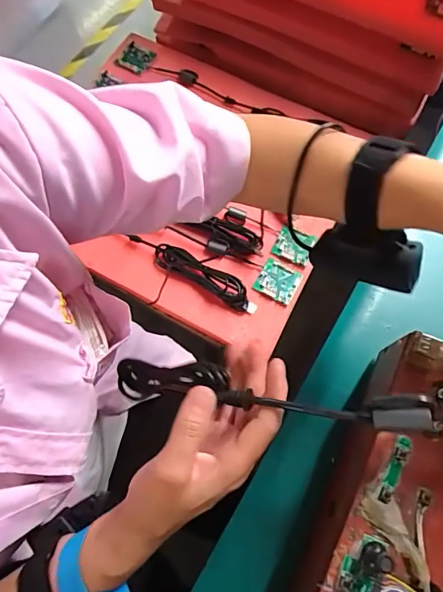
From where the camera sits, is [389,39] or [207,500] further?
[389,39]

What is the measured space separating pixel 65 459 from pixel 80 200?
17.4 cm

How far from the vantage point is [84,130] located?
23.4 centimetres

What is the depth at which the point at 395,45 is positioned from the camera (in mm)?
630

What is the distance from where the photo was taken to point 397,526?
241mm

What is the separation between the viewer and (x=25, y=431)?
0.26m

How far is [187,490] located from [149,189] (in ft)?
0.57

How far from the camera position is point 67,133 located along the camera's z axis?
0.733 feet

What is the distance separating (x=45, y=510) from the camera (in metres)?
0.30

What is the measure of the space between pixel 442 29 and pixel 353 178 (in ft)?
1.63

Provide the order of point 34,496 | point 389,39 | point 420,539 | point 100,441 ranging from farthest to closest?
point 389,39 > point 100,441 > point 34,496 > point 420,539

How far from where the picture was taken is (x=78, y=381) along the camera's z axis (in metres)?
0.29

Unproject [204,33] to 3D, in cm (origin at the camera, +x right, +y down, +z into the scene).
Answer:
(-3.0, -46.3, 75.0)

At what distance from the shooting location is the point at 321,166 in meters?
0.27

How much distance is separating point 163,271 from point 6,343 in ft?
1.35

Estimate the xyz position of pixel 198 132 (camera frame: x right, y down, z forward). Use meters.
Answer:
(-0.015, -0.108, 0.281)

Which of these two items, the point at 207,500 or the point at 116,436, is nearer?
the point at 207,500

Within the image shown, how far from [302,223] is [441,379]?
0.43 meters

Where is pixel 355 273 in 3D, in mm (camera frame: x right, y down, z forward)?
(94, -16, 299)

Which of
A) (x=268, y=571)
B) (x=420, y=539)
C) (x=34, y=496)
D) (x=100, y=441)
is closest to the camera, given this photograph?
(x=420, y=539)

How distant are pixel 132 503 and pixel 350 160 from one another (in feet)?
0.82

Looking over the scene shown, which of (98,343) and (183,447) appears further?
(98,343)

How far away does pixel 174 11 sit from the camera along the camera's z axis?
742mm
